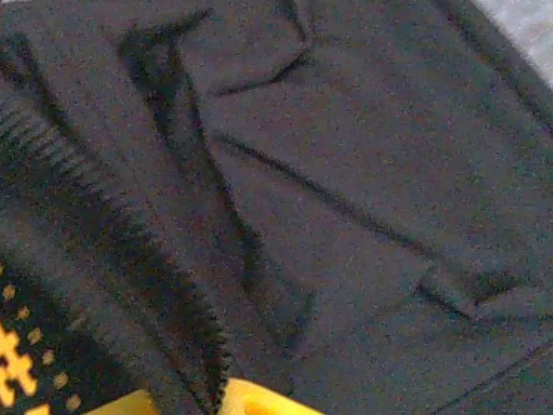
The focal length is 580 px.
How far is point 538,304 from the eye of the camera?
259mm

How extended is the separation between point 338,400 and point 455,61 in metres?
0.164

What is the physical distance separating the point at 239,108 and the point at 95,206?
20.2 centimetres

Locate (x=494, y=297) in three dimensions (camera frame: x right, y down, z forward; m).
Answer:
(0.092, 0.038, 0.260)

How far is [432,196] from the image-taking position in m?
0.264

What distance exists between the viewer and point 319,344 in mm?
249

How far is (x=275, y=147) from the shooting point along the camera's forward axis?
0.262 metres

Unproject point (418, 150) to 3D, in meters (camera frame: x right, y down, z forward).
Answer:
(0.063, -0.026, 0.268)

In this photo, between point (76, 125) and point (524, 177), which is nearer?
point (76, 125)

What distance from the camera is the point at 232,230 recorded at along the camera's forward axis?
0.254m

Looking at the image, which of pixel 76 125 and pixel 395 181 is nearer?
pixel 76 125

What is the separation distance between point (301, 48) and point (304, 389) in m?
0.154

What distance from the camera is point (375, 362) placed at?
25.3 cm

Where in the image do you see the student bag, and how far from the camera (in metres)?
(399, 183), 0.264 metres

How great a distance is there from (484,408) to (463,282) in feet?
0.171

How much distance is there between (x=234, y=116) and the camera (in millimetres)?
262

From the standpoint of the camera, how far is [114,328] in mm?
65

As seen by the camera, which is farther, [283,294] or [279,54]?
[279,54]
